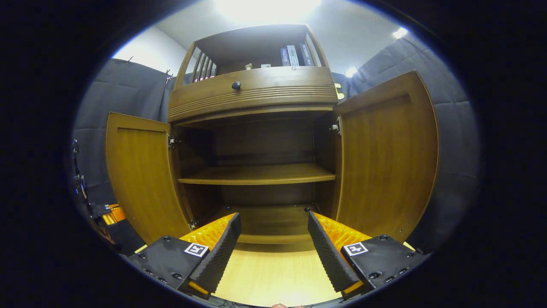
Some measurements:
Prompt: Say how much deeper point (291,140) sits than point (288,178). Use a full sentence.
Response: Behind point (288,178), at a greater camera distance, sits point (291,140), by 0.292m.

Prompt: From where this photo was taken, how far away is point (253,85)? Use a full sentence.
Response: The camera is separated from point (253,85) by 0.333m.

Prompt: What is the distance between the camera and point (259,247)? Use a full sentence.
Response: From the viewpoint of this photo, point (259,247) is 0.499m away.

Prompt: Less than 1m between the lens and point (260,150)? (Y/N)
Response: Y

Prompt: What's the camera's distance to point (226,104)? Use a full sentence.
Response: Along the camera's viewing axis, point (226,104) is 0.340m out.

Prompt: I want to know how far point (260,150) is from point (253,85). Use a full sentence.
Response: Measured in 3D, the distance from point (260,150) to point (253,85) is 0.425m.

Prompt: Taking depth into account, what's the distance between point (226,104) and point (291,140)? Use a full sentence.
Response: As the crow flies, point (226,104) to point (291,140) is 0.425m.

